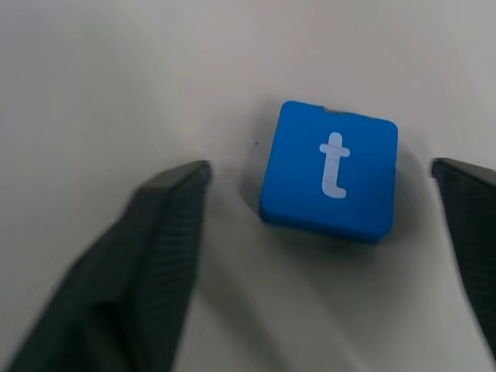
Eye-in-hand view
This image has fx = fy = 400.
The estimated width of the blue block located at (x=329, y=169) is 30 millimetres.
